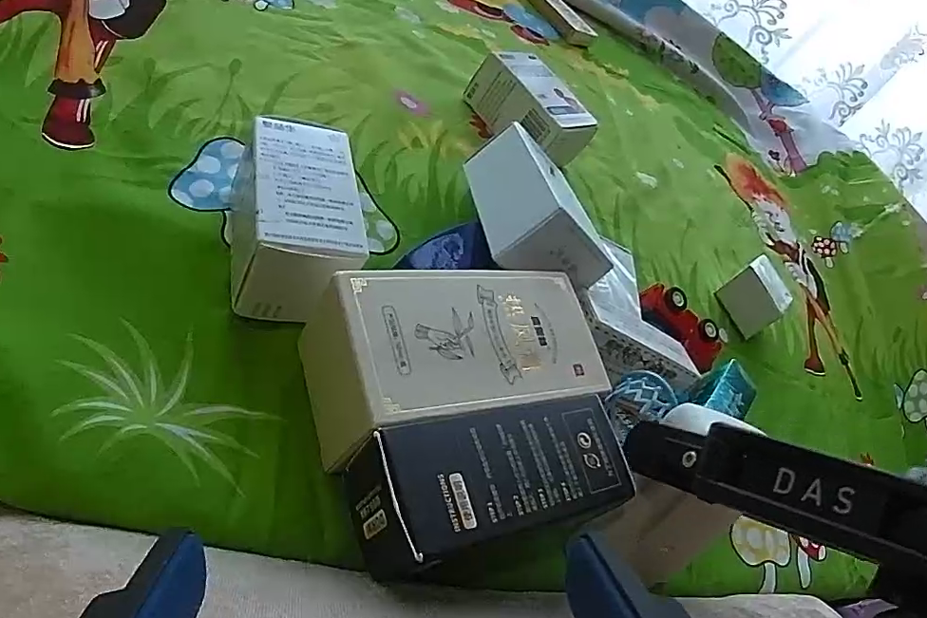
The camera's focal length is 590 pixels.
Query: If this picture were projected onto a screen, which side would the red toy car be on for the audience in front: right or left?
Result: Right.
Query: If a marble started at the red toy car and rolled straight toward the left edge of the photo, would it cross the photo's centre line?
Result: Yes.
